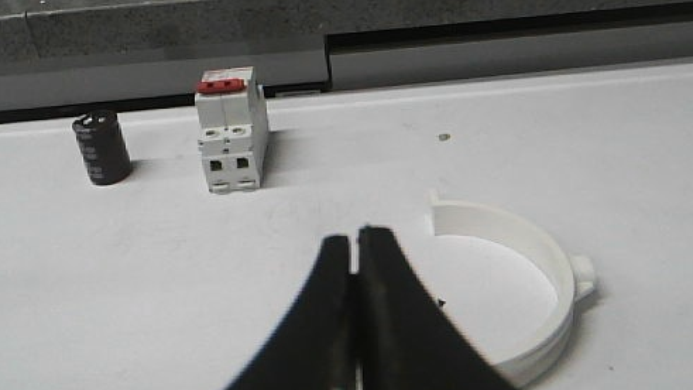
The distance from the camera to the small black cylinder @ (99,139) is 47.7cm.
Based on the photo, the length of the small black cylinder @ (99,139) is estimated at 5.2cm.
